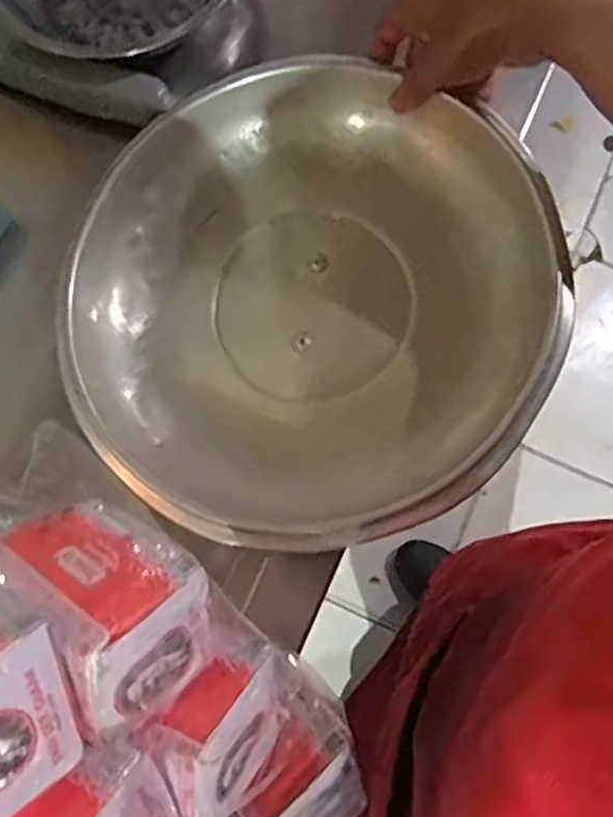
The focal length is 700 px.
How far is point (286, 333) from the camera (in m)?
0.397
